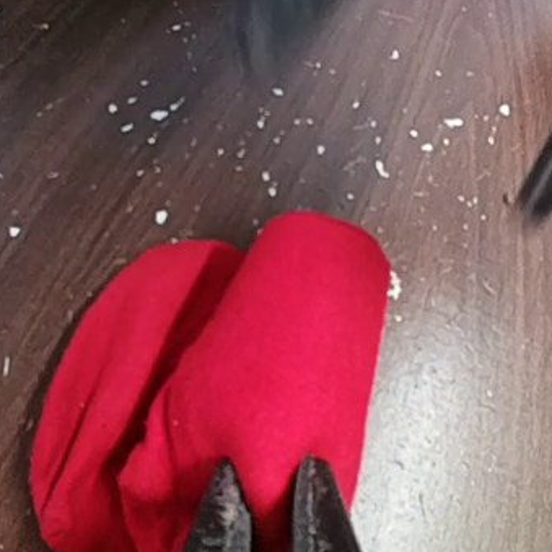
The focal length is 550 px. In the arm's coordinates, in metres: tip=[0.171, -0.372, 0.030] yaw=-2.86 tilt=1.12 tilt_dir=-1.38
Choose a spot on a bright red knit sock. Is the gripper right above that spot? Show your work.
Bright red knit sock: pixel (251, 367)
Where the gripper would land: (270, 482)
Offset right in the image ≈ -0.006 m
Offset up in the image ≈ 0.017 m
Image right, in the arm's axes = (cos(yaw), sin(yaw)) = (cos(-2.86), sin(-2.86)) = (-0.961, -0.278)
Image up, in the arm's axes = (-sin(yaw), cos(yaw)) = (0.278, -0.961)
Move = offset right × image right + offset up × image up = -0.006 × (-0.961, -0.278) + 0.017 × (0.278, -0.961) = (0.010, -0.015) m
New position = tip + move = (0.171, -0.372) + (0.010, -0.015) = (0.181, -0.387) m
Distance to move = √(0.010² + (-0.015)²) = 0.018 m
Lined up (within 0.02 m)? 0.018 < 0.02, so yes
